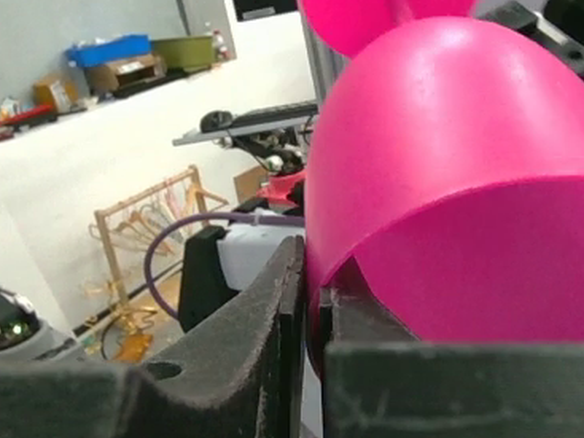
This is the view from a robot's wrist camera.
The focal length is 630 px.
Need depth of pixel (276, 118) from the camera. It's 1032 mm away.
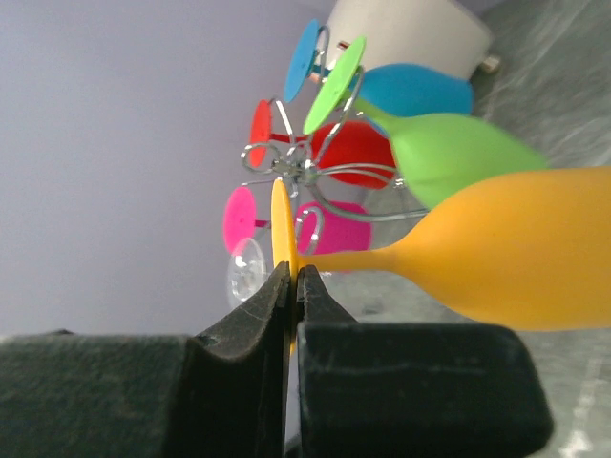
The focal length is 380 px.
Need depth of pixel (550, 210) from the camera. It's 156 mm away.
